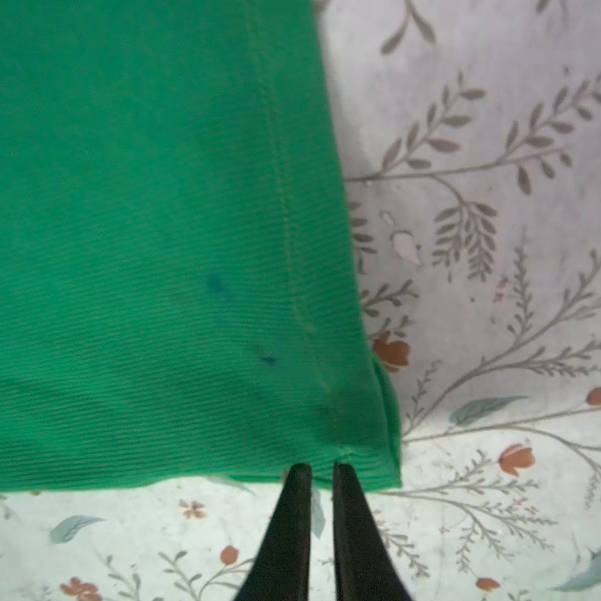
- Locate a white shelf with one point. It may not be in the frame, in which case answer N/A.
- N/A
